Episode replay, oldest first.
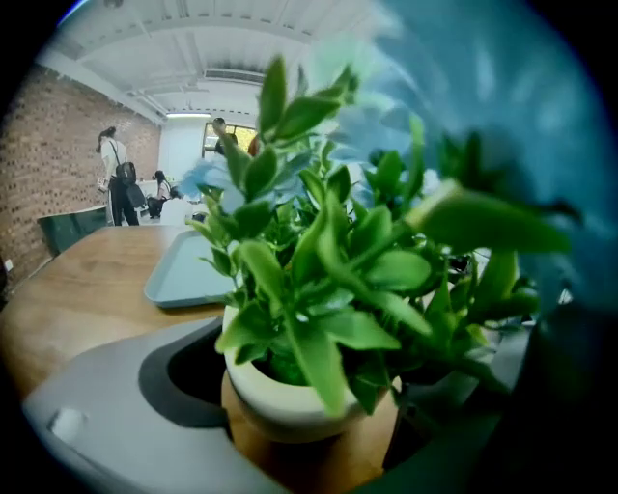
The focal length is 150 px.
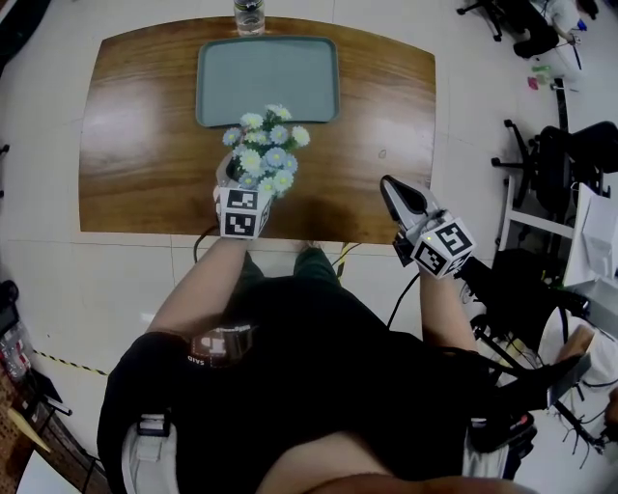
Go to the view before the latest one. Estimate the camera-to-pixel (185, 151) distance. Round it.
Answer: Around 3.2 metres
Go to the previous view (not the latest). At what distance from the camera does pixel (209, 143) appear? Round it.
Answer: Around 3.5 metres
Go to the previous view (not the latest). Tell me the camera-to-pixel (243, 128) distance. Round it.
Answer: Around 3.8 metres
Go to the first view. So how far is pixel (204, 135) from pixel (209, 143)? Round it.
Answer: Around 0.3 metres
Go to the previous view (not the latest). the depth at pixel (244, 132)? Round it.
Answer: Around 3.9 metres
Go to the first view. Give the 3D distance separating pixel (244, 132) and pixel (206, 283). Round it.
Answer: Around 5.1 metres
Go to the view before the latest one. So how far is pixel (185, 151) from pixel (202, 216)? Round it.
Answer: Around 3.9 metres
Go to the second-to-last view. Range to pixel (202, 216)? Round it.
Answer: Around 1.6 metres
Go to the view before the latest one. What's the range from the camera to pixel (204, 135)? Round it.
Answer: Around 3.3 metres
